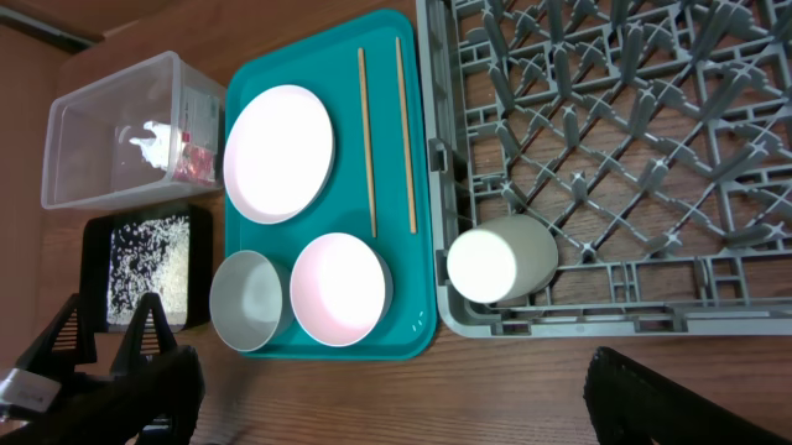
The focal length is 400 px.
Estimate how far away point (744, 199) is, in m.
0.31
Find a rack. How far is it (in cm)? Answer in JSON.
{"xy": [594, 148], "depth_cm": 36.9}
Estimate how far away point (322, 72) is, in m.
0.53
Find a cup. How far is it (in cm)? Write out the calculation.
Location: (495, 262)
Opposite edges: (484, 222), (519, 297)
Apparent span = √((519 − 484)² + (297 − 222)²) = 83 px
True span ≈ 6.3 cm
Depth = focal length × true span ÷ apparent span = 400 × 6.3 ÷ 83 = 30.4 cm
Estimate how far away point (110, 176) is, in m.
0.72
